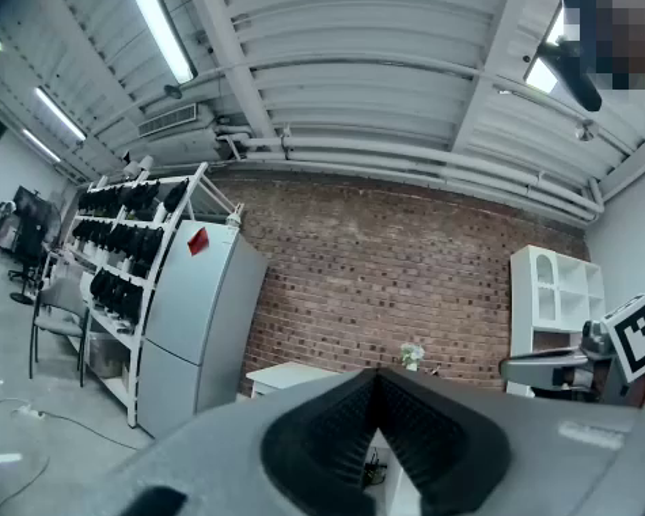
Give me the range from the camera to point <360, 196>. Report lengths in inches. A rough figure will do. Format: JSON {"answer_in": 75}
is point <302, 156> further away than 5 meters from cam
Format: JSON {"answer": false}
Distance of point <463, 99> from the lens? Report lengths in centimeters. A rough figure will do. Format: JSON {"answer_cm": 116}
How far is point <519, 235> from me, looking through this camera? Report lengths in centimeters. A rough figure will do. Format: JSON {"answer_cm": 142}
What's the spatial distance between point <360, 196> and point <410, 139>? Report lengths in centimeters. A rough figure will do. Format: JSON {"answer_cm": 77}
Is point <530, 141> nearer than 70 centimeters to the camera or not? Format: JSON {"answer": false}
